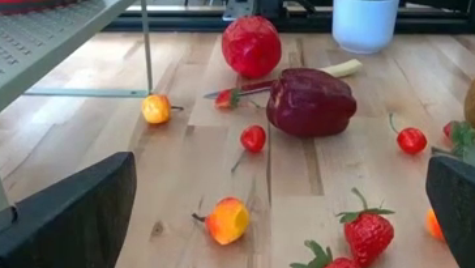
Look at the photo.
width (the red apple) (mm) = 76
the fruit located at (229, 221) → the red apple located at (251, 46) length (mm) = 283
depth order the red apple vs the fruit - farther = red apple
